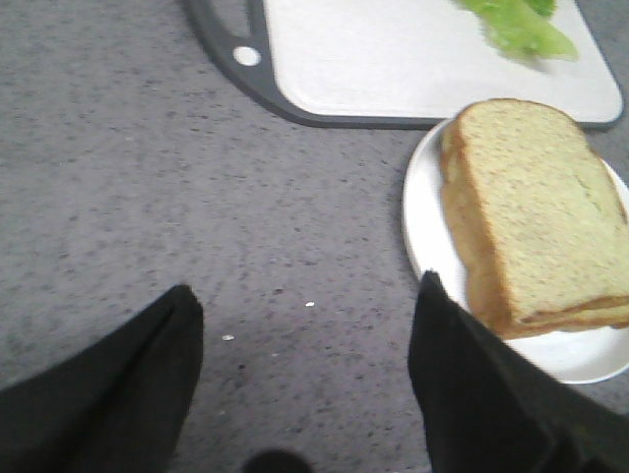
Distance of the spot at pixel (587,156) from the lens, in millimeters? 320 mm.
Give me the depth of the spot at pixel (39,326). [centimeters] 22 cm.
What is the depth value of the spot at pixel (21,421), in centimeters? 6 cm.
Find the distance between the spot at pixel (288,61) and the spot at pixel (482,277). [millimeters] 181 mm.
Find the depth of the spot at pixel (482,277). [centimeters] 28 cm.
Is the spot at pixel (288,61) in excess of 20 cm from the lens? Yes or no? Yes.
